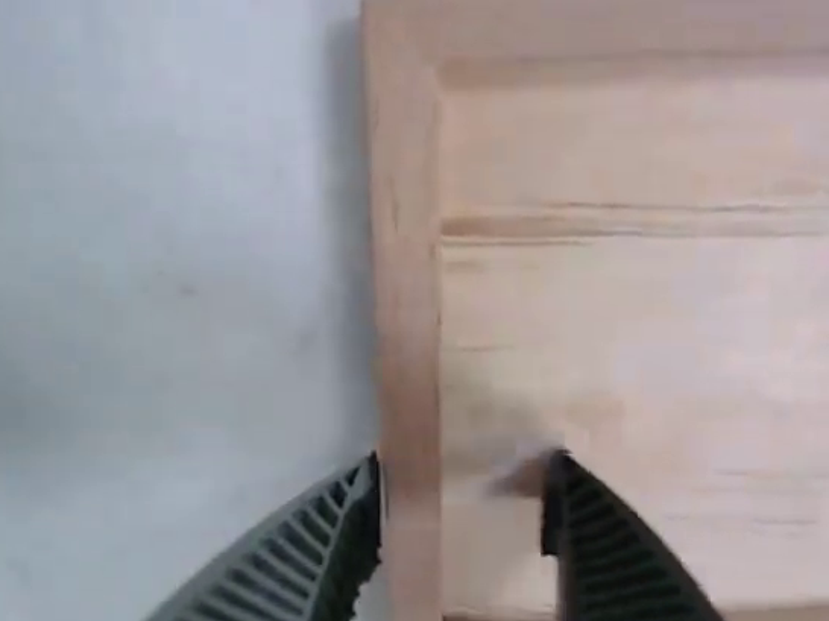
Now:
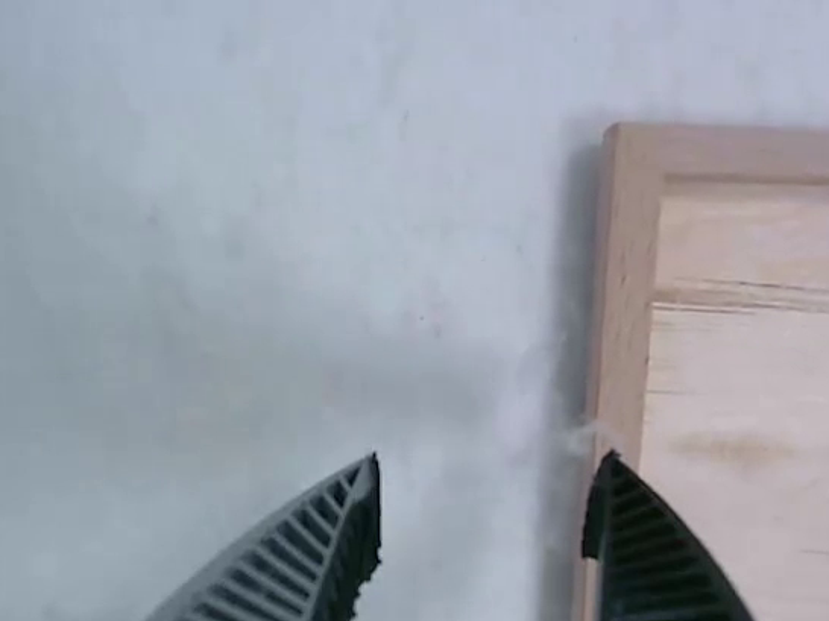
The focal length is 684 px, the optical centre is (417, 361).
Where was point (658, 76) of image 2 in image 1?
out of view
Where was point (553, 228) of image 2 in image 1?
[317, 142]
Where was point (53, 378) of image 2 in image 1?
out of view
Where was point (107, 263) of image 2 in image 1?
out of view
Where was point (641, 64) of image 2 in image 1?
out of view
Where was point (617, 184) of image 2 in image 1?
[372, 82]
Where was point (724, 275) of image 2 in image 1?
[549, 194]
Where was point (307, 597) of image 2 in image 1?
on the gripper
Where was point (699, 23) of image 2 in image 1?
out of view
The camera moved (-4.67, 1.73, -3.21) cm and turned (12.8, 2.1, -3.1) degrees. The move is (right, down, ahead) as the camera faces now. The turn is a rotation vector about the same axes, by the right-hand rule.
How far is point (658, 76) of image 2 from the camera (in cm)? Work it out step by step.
Same point in image 1: out of view, so can't triangulate
Depth ≈ 13.9 cm
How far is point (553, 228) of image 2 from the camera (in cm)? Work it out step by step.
Same point in image 1: (317, 142)
Lens distortion: small
Corrected for the turn = (317, 142) rotated by (-12.8, -2.1, 3.1) degrees = (304, 295)
Parallax in x = 304 − 553 = -249 px
Pixels from centre = 304 − 417 = -113 px
Depth = (focal length × move right − pixels from centre × move ahead) ÷ parallax = (684 × (-4.67) − (-113) × (-3.21)) ÷ (-249) = (-3194.28 − 362.73) ÷ (-249) = -3557.01 ÷ (-249) = 14.3 cm
